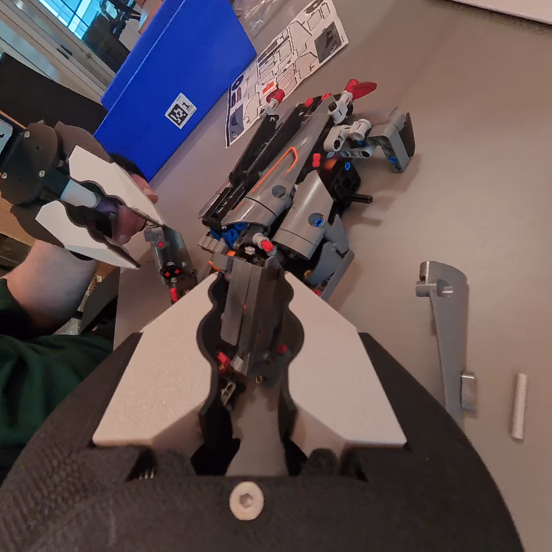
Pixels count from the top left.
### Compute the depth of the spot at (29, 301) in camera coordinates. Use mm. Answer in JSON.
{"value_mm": 356}

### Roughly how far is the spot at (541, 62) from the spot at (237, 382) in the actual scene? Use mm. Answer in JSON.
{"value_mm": 250}

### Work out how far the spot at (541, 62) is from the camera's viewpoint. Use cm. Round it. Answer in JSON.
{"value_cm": 18}

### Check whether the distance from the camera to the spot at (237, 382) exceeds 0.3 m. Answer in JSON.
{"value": false}

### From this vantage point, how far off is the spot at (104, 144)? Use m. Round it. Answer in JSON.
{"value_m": 0.44}

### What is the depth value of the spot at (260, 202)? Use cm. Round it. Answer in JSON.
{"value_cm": 16}

